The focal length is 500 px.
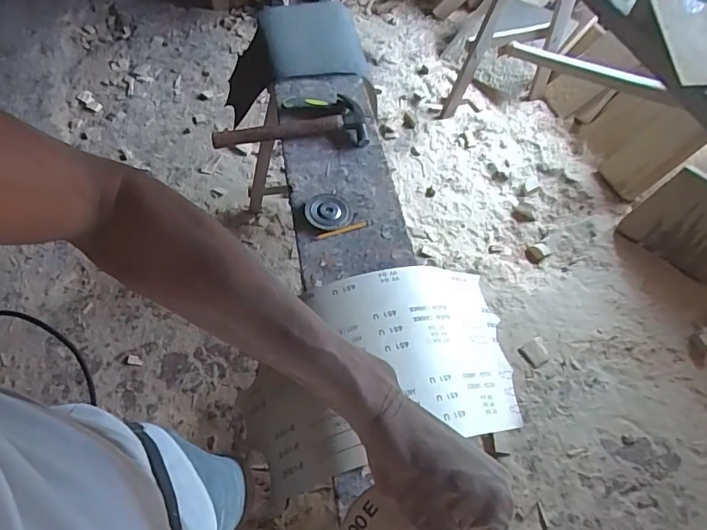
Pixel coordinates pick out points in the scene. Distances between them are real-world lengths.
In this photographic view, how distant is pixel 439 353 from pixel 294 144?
0.539 m

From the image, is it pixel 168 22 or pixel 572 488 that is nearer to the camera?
pixel 572 488

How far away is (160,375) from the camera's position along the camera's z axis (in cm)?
145.5

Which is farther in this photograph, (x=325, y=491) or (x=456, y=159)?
(x=456, y=159)

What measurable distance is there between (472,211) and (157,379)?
1.263 meters

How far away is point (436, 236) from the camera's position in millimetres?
1820

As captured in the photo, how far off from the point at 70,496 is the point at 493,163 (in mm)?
2001

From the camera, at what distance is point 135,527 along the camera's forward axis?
1.091ft

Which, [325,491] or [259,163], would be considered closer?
[325,491]

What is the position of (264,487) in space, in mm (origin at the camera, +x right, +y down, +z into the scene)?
(-239, 595, 1310)

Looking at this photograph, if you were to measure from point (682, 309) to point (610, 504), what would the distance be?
0.718 meters

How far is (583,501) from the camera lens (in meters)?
1.346

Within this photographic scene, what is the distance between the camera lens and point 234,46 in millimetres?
2308

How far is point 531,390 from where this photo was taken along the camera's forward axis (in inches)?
58.90

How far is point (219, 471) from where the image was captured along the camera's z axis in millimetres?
618

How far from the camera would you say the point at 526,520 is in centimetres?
131.6

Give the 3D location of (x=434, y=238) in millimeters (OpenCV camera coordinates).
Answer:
(287, -94, 1811)

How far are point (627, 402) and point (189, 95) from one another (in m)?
1.954

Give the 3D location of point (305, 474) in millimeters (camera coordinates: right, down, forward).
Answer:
(-75, 322, 759)

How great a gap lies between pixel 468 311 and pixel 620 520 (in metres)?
0.828

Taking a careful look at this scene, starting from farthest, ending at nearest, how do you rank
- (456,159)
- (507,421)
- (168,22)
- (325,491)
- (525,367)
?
(168,22)
(456,159)
(525,367)
(325,491)
(507,421)

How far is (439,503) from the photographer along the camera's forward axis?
329 mm

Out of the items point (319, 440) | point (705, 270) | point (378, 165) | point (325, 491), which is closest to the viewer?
point (319, 440)
